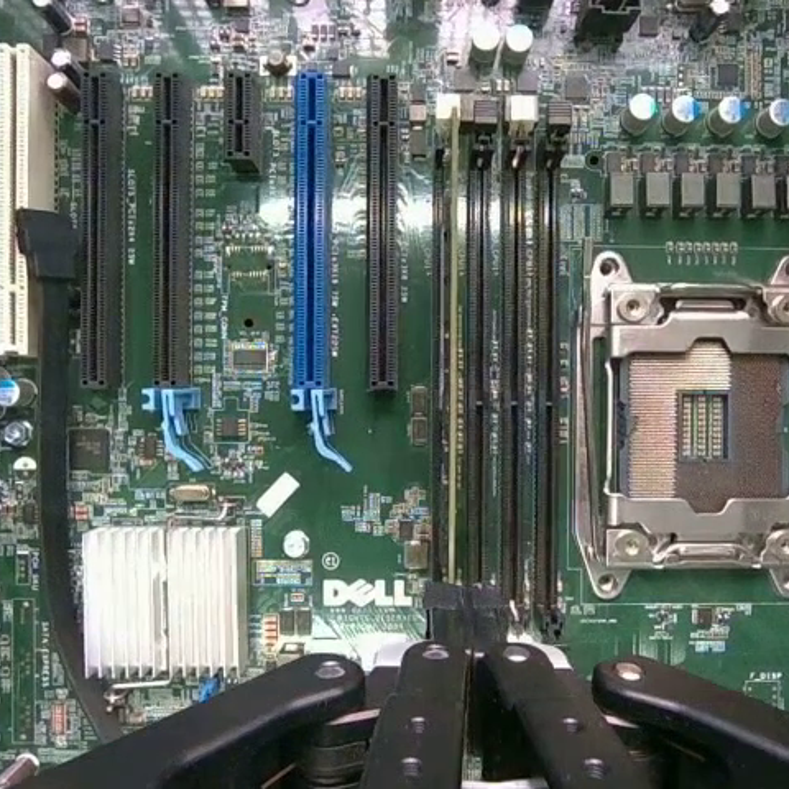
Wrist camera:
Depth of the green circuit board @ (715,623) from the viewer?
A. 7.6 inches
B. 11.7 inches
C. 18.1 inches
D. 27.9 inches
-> A.
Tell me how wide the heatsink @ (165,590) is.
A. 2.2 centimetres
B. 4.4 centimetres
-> B.
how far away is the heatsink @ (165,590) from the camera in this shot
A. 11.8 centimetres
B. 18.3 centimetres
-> B.
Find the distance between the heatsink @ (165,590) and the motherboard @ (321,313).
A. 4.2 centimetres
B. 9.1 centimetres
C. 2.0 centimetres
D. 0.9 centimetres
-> B.
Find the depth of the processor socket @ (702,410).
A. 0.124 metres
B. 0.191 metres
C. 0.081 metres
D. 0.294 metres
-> B.
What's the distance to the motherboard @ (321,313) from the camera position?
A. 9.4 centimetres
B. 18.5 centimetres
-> B.
